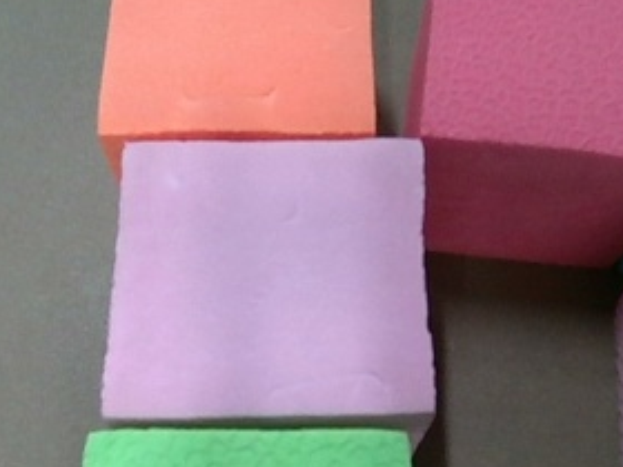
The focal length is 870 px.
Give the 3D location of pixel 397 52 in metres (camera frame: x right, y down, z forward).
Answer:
(0.026, -0.054, 0.264)

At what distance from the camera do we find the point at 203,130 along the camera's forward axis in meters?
0.183

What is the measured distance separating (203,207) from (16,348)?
82 mm

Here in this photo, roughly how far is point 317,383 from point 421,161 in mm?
53

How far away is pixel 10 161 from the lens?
0.813 ft

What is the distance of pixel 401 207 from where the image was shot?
0.177m

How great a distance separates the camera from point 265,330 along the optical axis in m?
0.165

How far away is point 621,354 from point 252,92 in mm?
117

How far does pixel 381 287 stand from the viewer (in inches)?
6.65

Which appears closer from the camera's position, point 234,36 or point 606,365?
point 234,36

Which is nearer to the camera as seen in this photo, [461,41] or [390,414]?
[390,414]

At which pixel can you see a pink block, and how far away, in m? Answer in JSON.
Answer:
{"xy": [265, 276], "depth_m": 0.170}

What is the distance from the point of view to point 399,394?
0.525 ft

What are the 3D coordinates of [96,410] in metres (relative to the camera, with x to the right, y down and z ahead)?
(-0.055, 0.045, 0.217)

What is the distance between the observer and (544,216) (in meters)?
0.212

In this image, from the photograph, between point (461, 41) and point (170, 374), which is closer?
point (170, 374)

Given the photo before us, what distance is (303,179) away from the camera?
0.179 meters
